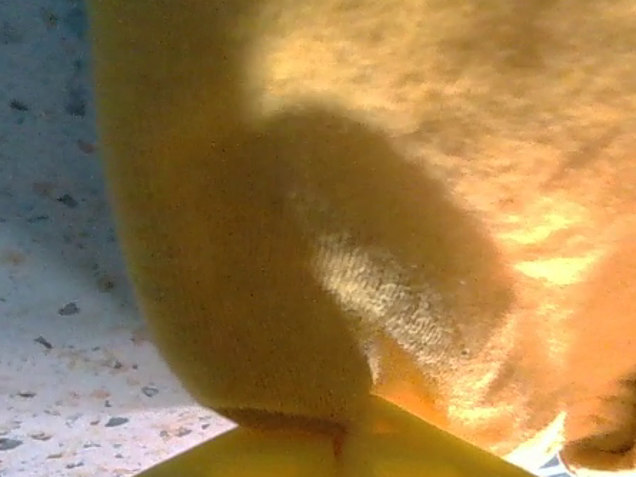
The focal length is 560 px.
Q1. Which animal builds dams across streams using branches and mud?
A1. Beavers build dams across streams using branches and mud.

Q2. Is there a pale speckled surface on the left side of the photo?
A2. Yes, a pale surface with dark and brownish specks shows on the left.

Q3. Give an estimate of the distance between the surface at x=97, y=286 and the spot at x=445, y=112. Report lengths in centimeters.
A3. It comes to 4.5 centimeters.

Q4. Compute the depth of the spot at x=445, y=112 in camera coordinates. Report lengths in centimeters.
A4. Around 5.9 centimeters.

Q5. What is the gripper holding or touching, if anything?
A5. It seems to be touching or very close to a yellow-orange, soft-looking surface, though the view is too blurry to be sure what it is.

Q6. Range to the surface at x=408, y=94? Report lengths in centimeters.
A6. Estimated at 5.7 centimeters.

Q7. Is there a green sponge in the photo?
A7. No, there is no green sponge in view.

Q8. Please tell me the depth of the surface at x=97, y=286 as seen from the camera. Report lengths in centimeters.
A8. That's 6.8 centimeters.

